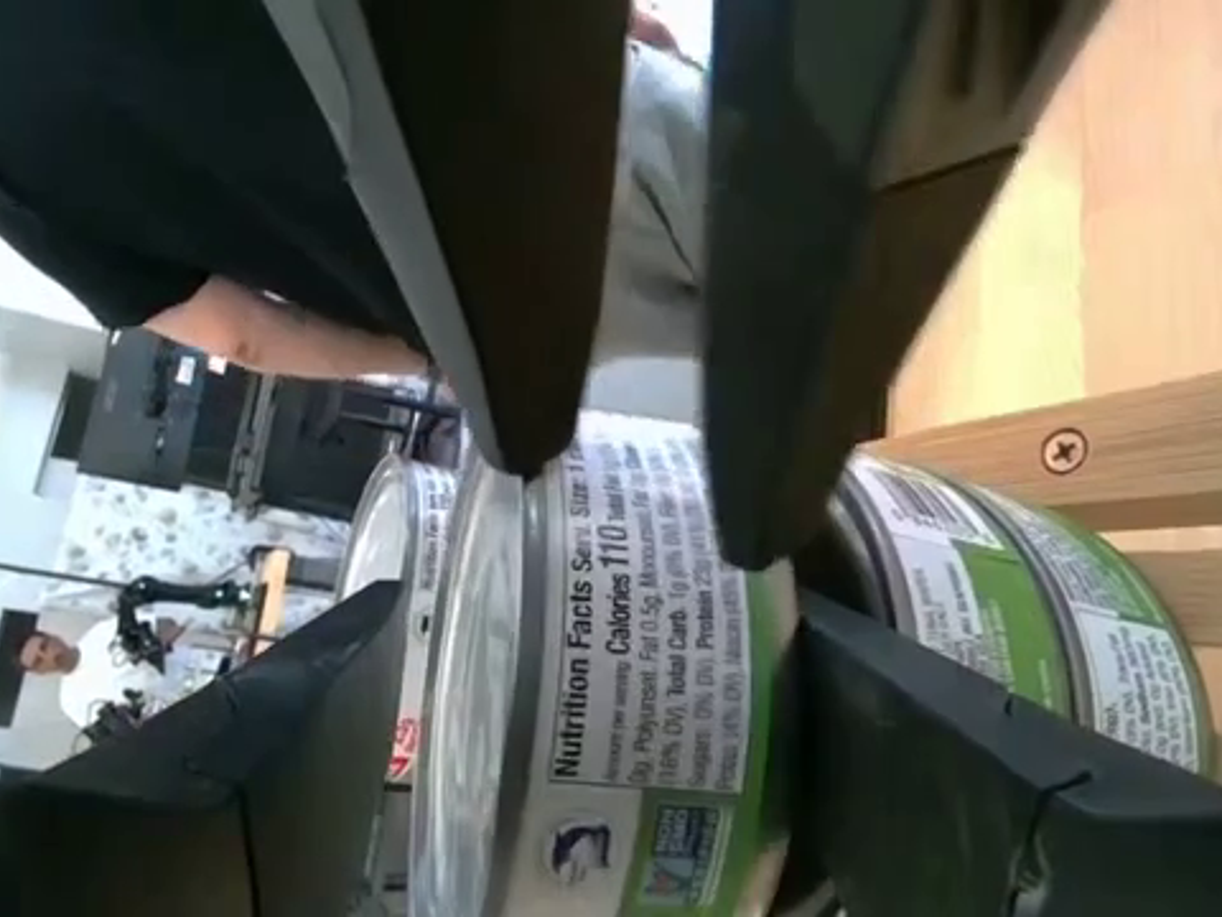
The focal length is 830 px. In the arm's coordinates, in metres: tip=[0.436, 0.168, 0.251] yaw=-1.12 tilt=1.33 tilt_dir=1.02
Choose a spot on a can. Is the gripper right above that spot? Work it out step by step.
Can: pixel (596, 760)
Where the gripper would land: (592, 610)
Gap right in the image ≈ 0.012 m
Gap up in the image ≈ -0.023 m
Image right, in the arm's axes = (cos(yaw), sin(yaw)) = (cos(-1.12), sin(-1.12)) = (0.436, -0.900)
Image up, in the arm's axes = (-sin(yaw), cos(yaw)) = (0.900, 0.436)
Move = gap right × image right + gap up × image up = 0.012 × (0.436, -0.900) + (-0.023) × (0.900, 0.436) = (-0.015, -0.021) m
New position = tip + move = (0.436, 0.168) + (-0.015, -0.021) = (0.421, 0.147) m
Distance to move = √((-0.015)² + (-0.021)²) = 0.026 m
Lined up (within 0.02 m)? 0.026 ≥ 0.02, so no
